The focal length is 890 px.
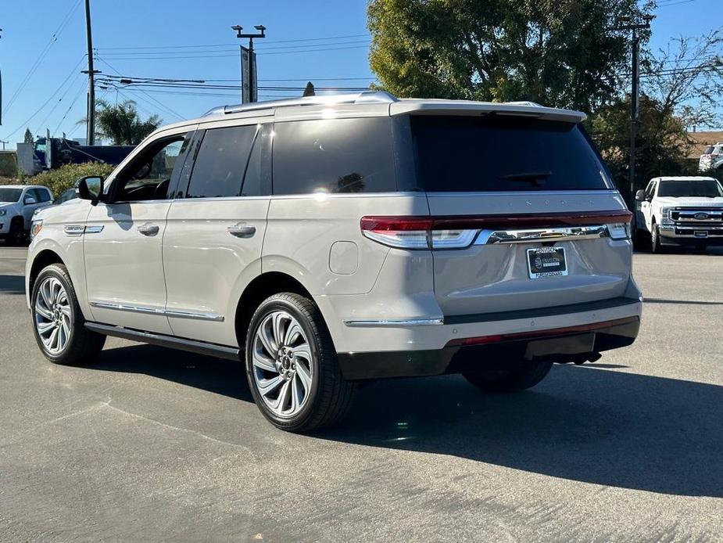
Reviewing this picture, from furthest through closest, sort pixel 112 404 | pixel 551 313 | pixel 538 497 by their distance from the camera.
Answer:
pixel 112 404 → pixel 551 313 → pixel 538 497

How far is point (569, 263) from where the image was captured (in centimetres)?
521

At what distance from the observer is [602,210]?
541 cm

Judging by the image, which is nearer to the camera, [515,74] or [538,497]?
[538,497]

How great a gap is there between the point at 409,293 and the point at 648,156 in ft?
99.6

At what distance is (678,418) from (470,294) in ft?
6.36

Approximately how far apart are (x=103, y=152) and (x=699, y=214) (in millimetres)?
27579

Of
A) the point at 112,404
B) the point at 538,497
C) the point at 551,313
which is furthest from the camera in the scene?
the point at 112,404

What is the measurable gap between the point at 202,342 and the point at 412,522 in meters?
2.57

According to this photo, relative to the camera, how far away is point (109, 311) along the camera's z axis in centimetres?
690

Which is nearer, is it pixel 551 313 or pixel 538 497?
pixel 538 497

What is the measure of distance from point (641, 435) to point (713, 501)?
1.13 m

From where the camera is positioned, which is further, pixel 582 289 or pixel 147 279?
pixel 147 279

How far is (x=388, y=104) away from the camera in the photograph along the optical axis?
5082mm

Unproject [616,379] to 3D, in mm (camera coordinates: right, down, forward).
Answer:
(1976, 833, 6914)

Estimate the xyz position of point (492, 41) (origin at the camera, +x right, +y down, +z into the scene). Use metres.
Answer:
(4.17, -7.33, 28.47)

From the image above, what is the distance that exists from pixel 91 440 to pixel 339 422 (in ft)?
4.87

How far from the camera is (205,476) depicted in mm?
4633

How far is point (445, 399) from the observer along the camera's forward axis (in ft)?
20.7

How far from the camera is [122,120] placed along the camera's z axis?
5312 cm

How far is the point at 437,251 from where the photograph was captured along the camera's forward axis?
15.5 ft

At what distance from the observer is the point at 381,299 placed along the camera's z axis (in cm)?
479

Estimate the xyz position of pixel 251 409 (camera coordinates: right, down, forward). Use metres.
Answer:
(-0.75, 0.94, 6.05)
